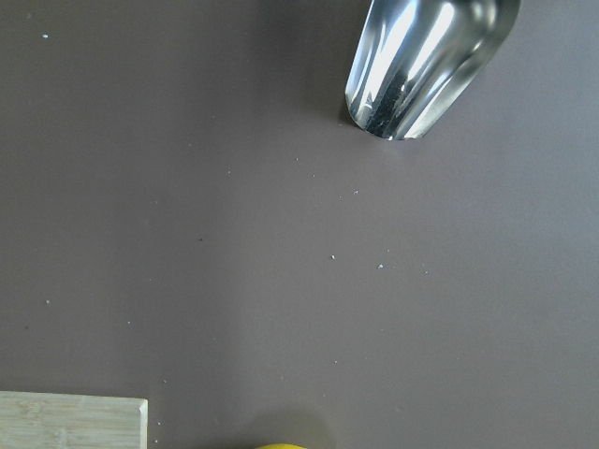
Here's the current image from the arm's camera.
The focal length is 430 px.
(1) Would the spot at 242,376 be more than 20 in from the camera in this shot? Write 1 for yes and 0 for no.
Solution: 0
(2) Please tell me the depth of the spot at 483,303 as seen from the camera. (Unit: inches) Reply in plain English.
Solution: 14.1 in.
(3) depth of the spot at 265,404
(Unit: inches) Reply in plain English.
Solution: Maybe 14.2 in.
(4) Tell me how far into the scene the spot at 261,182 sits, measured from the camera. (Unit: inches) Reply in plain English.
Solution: Its depth is about 13.4 in.
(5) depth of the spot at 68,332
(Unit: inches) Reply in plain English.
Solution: Around 13.7 in.
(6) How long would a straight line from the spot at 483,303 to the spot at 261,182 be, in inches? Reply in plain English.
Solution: Best guess: 8.2 in.
